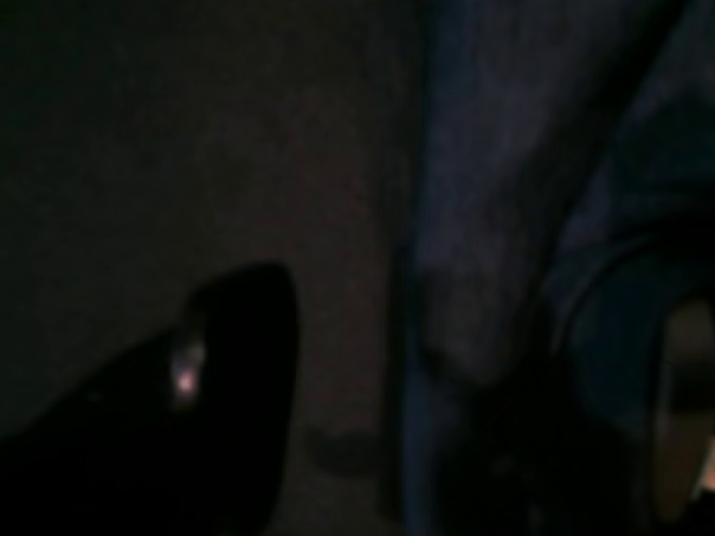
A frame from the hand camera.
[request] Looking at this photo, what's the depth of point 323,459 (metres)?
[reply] 0.156m
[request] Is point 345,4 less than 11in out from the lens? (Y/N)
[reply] Y
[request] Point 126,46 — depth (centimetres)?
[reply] 14.0cm
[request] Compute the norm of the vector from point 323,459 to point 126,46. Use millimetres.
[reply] 98mm
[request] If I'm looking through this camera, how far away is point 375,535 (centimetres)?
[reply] 15.9cm
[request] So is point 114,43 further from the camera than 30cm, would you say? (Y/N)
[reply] N
